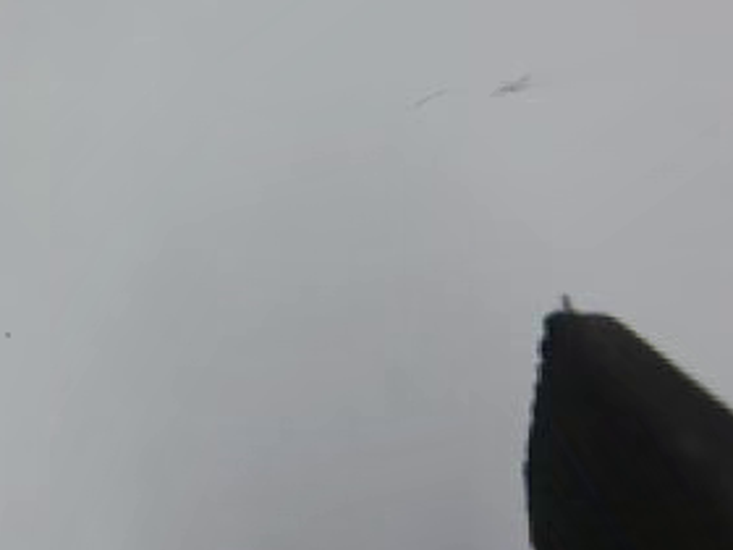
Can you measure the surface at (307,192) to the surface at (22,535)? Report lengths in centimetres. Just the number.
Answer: 12.6
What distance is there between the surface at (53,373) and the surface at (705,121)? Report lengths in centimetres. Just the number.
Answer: 20.7
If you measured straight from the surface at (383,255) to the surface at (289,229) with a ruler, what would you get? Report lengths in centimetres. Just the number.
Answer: 2.8
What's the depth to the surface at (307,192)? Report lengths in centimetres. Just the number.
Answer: 38.0
